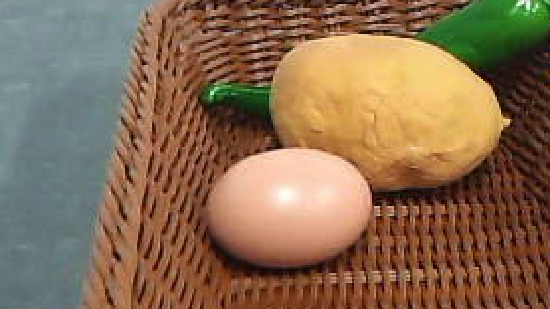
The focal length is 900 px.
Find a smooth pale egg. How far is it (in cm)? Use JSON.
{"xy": [289, 208], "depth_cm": 31.2}
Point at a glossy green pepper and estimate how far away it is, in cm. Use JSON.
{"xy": [513, 12], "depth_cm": 38.9}
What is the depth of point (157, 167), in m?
0.308
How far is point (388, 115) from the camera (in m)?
0.339
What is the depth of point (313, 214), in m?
0.313
